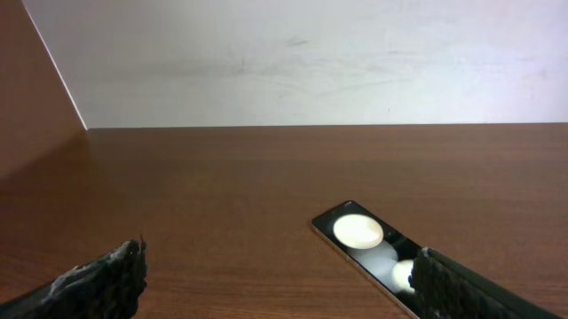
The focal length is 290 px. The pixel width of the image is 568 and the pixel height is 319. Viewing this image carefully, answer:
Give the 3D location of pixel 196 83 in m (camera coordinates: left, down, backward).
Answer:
(0.186, -0.161, -0.608)

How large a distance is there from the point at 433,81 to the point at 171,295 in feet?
1.831

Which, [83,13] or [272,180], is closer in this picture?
[272,180]

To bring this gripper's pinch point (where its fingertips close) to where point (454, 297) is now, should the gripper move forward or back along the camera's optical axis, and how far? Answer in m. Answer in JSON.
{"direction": "back", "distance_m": 0.019}

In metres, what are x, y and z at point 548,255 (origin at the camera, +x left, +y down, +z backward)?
(-0.272, 0.099, -0.295)

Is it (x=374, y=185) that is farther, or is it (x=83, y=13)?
(x=83, y=13)

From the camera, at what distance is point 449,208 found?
1.207 feet

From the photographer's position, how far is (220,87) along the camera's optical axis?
606mm

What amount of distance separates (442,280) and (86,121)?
0.805 m

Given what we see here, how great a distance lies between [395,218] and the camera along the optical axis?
35.8cm

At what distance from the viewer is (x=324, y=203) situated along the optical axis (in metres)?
0.393

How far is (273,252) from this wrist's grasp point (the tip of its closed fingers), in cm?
24.0

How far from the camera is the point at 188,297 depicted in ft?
0.919

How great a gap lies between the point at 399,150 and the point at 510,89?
257 millimetres

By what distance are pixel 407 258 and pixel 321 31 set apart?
0.417m

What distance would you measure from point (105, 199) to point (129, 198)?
0.036 m

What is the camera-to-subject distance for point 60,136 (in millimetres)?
624

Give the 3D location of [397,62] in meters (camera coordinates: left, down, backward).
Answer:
(-0.212, -0.184, -0.542)

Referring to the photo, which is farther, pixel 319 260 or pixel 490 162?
pixel 490 162

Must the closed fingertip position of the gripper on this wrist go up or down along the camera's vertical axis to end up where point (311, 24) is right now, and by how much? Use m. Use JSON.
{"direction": "up", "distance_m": 0.283}

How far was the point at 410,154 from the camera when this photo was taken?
49.3cm

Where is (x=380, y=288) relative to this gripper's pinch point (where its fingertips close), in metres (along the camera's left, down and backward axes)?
(-0.093, 0.090, -0.180)

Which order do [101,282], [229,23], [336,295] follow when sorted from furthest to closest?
[229,23] → [336,295] → [101,282]

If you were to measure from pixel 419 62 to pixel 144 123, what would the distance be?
23.74 inches

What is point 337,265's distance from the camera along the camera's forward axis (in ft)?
0.995

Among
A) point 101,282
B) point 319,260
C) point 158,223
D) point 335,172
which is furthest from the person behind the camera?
point 335,172

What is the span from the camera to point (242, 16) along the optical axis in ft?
1.751
